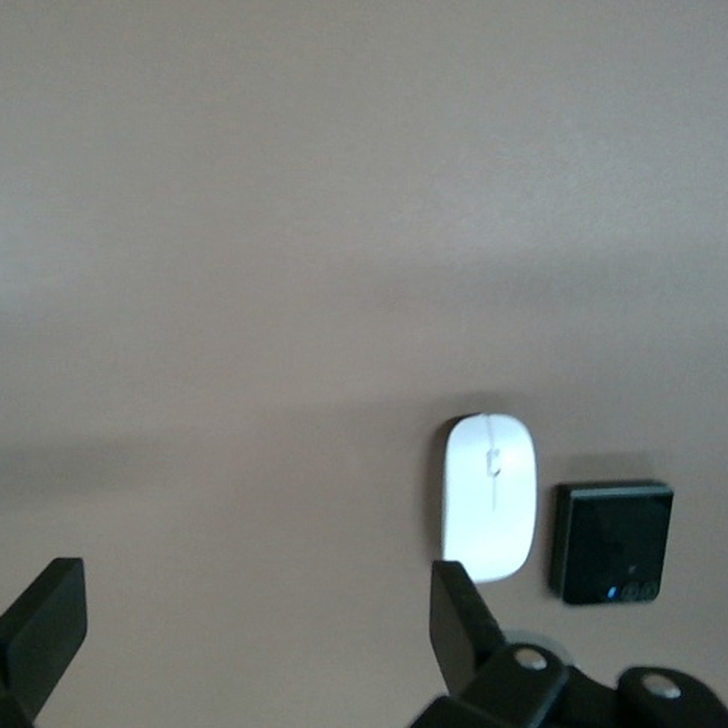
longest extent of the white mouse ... 0.110 m.
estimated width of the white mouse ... 0.059 m.
